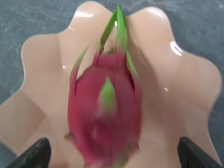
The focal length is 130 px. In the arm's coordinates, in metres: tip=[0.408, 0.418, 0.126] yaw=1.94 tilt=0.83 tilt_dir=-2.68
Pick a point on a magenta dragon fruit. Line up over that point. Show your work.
Magenta dragon fruit: pixel (103, 118)
Going straight down, the gripper lands at: (116, 142)
Error right in the picture ≈ -0.010 m
Error up in the picture ≈ 0.020 m
Picture right, in the arm's axes = (cos(yaw), sin(yaw)) = (cos(1.94), sin(1.94)) = (-0.361, 0.933)
Picture up, in the arm's axes = (-sin(yaw), cos(yaw)) = (-0.933, -0.361)
Move = error right · picture right + error up · picture up = -0.010 · (-0.361, 0.933) + 0.020 · (-0.933, -0.361) = (-0.015, -0.017) m
Goal = tip + move = (0.408, 0.418) + (-0.015, -0.017) = (0.393, 0.401) m
Distance to move = √((-0.015)² + (-0.017)²) = 0.023 m
Lined up to begin with (within 0.02 m)? 0.023 ≥ 0.02, so no
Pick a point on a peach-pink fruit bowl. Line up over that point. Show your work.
Peach-pink fruit bowl: pixel (174, 72)
Going straight down, the gripper lands at: (116, 142)
Error right in the picture ≈ 0.076 m
Error up in the picture ≈ 0.075 m
Picture right, in the arm's axes = (cos(yaw), sin(yaw)) = (cos(1.94), sin(1.94)) = (-0.361, 0.933)
Picture up, in the arm's axes = (-sin(yaw), cos(yaw)) = (-0.933, -0.361)
Move = error right · picture right + error up · picture up = 0.076 · (-0.361, 0.933) + 0.075 · (-0.933, -0.361) = (-0.097, 0.044) m
Goal = tip + move = (0.408, 0.418) + (-0.097, 0.044) = (0.311, 0.462) m
Distance to move = √((-0.097)² + 0.044²) = 0.107 m
Lined up to begin with (within 0.02 m)? 0.107 ≥ 0.02, so no
